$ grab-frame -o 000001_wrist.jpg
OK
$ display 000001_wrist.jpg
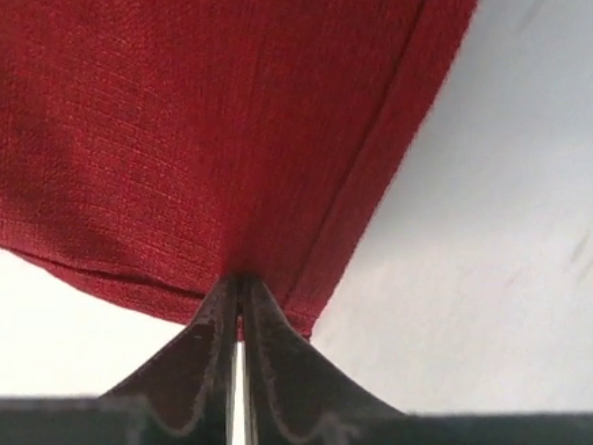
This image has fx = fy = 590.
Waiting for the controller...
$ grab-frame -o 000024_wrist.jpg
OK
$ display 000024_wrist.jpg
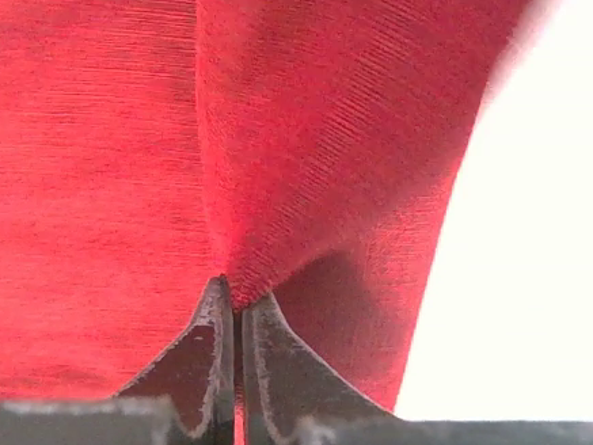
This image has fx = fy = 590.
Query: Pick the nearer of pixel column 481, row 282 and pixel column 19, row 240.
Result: Pixel column 19, row 240
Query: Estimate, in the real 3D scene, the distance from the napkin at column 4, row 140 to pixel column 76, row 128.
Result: 0.9 in
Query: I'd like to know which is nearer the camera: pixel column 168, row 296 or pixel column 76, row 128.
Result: Pixel column 76, row 128
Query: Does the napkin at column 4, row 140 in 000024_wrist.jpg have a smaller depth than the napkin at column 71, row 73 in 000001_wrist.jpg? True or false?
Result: False
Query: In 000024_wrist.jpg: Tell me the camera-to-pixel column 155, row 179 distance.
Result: 7.3 in
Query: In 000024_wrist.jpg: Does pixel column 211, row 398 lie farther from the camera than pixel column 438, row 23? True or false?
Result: False
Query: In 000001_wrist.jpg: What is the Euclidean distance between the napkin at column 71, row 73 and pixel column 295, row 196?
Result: 2.2 in
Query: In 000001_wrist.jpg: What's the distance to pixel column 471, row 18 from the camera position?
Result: 4.4 in
